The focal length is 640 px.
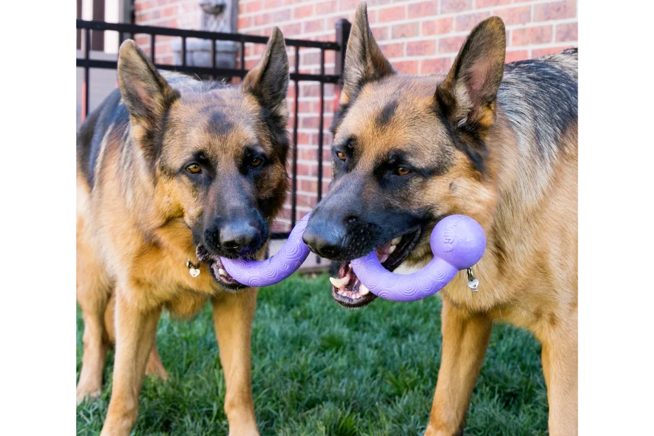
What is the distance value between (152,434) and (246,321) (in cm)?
75

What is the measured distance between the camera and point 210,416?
362cm

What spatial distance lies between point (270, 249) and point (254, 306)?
1.34ft

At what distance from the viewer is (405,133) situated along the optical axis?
2.70m

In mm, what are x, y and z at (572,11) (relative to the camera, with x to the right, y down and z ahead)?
(1808, -1517, 4711)

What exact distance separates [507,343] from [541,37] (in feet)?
7.81

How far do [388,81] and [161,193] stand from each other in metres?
1.26

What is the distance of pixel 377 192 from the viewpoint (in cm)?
264

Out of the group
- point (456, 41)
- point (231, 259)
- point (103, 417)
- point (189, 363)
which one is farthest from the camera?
point (456, 41)

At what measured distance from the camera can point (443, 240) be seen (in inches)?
101

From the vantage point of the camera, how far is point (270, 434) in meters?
3.50

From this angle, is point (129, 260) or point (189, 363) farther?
point (189, 363)

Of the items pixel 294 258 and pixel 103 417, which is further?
pixel 103 417

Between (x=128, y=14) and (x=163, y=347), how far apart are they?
7.80 metres

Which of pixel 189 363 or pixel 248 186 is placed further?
pixel 189 363

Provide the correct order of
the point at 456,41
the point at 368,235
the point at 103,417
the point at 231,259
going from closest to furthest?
the point at 368,235 < the point at 231,259 < the point at 103,417 < the point at 456,41

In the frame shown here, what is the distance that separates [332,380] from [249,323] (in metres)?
0.74

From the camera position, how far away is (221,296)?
3.48 metres

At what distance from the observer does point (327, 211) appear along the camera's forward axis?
8.45 feet

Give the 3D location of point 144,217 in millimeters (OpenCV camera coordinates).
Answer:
(-938, -2, 3281)

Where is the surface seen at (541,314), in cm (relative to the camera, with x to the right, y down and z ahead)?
(97, 43, 287)

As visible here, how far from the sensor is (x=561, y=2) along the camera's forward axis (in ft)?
15.8

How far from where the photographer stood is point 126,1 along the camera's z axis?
34.6 ft
